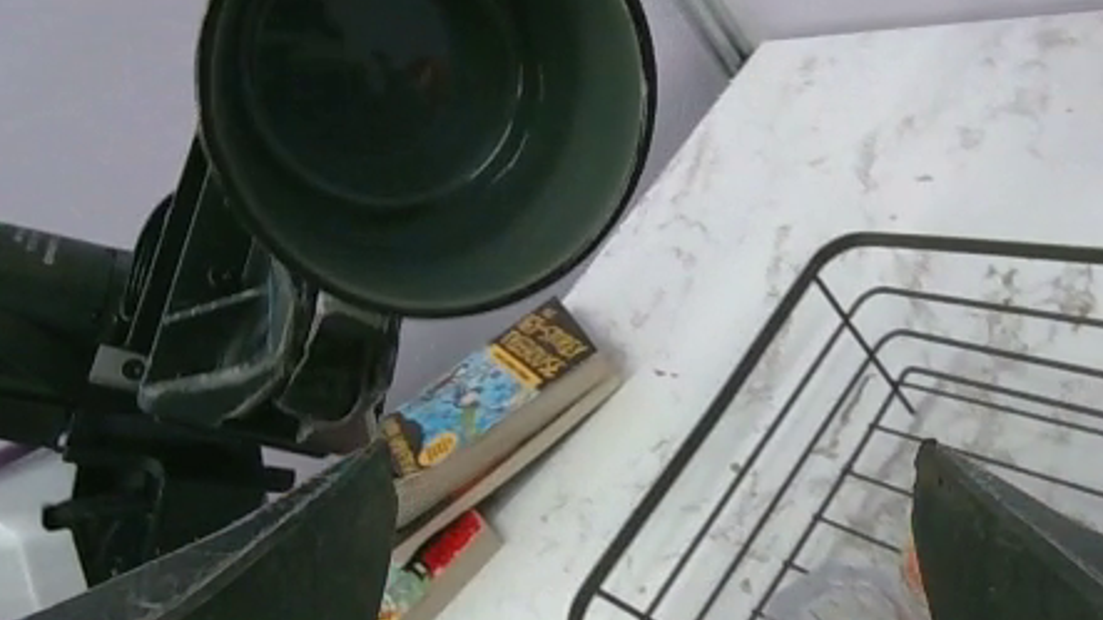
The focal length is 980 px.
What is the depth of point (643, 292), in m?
0.792
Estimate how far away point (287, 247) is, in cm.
18.8
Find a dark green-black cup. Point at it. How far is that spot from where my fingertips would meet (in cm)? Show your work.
Where the fingertips would meet: at (652, 472), depth ≈ 14.9 cm
Dark green-black cup: at (424, 70), depth ≈ 22.3 cm
Forward = object depth - fingertip depth = 22.3 - 14.9 = 7.4 cm
Right of the fingertips ≈ -5.3 cm
Down from the fingertips ≈ -8.1 cm
Distance = sqrt(forward^2 + right^2 + down^2) = sqrt(7.4^2 + (-5.3)^2 + (-8.1)^2) = 12.2 cm
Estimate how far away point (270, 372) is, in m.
0.214
